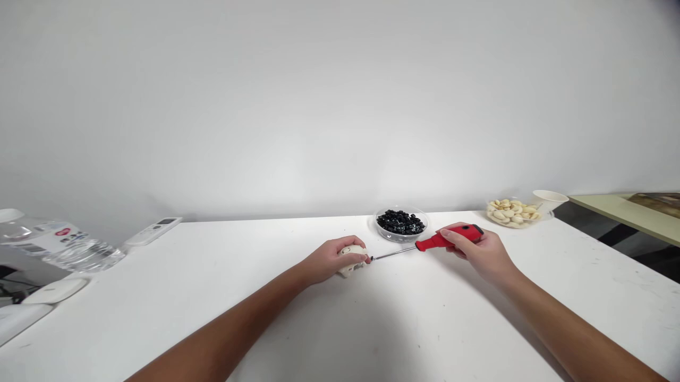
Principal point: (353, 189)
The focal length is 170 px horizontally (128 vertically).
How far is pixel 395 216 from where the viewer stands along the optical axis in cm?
45.0

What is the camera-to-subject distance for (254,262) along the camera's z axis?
1.238 feet

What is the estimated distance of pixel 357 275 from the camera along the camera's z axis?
33.5cm

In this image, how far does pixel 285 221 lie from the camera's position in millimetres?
502

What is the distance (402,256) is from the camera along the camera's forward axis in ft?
1.221

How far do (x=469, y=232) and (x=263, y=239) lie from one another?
46.7 cm

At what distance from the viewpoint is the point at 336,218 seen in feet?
1.650

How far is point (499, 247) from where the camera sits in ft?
0.887

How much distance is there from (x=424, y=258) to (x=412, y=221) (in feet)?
0.373

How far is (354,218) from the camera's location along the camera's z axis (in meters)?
0.502

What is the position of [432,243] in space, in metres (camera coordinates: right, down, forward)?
(0.145, 0.133, 0.308)

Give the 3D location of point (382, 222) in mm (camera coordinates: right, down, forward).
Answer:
(75, 117, 445)

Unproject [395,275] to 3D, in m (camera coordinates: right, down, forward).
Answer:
(0.084, 0.231, 0.335)

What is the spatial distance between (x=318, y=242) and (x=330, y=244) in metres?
0.108

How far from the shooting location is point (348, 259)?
0.286m
